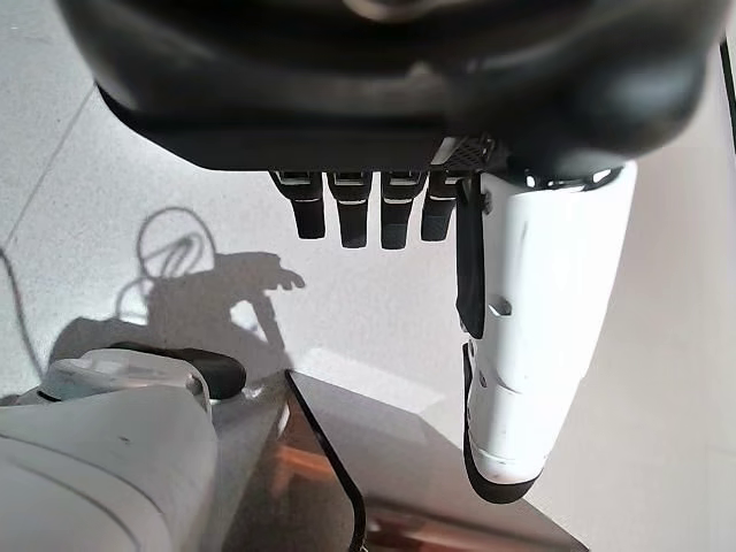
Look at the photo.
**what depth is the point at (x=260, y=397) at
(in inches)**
22.9 inches

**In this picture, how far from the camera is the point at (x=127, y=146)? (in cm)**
54.5 centimetres

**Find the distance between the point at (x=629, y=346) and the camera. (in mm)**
1001 millimetres

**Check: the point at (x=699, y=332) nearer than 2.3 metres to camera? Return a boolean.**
true

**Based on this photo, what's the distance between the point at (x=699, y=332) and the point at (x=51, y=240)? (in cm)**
161.3 centimetres

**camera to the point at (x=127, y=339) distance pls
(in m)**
0.516 metres

